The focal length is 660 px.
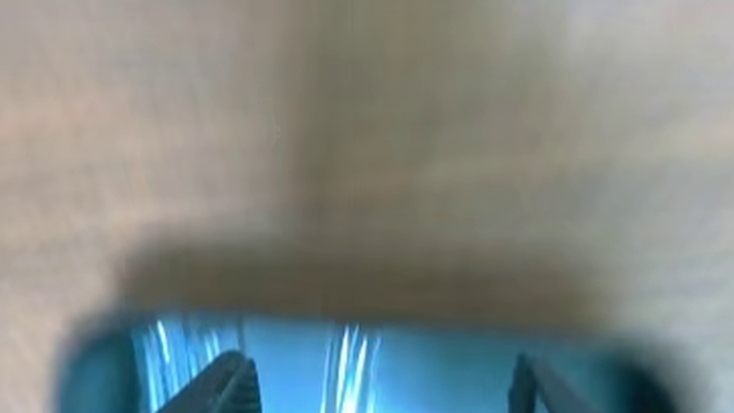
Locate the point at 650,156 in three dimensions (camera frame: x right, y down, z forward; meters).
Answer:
(0.104, -0.019, 0.239)

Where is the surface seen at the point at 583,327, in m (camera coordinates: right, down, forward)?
(0.078, 0.043, 0.236)

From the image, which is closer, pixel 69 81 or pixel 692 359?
pixel 692 359

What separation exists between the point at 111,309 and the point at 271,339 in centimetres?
6.4

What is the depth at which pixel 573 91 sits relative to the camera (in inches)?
9.59

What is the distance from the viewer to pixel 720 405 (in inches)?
9.05

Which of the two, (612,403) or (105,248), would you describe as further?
(105,248)

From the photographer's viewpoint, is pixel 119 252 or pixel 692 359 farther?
pixel 119 252

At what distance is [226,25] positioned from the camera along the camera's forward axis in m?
0.257

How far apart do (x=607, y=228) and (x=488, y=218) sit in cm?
4.3

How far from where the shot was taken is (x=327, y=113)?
0.251 metres

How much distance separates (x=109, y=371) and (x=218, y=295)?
47mm

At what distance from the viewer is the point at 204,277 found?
0.249 metres

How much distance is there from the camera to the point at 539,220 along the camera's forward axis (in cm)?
24.0

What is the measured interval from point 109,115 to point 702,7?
0.754ft

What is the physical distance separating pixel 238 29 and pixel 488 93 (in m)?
0.100

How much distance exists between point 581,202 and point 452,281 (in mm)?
55

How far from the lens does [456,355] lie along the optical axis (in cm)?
23.7

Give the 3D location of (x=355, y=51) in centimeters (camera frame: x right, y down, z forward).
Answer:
(-0.4, -5.9, 25.2)

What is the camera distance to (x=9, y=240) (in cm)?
25.8

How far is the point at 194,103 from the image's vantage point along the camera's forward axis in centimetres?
25.6
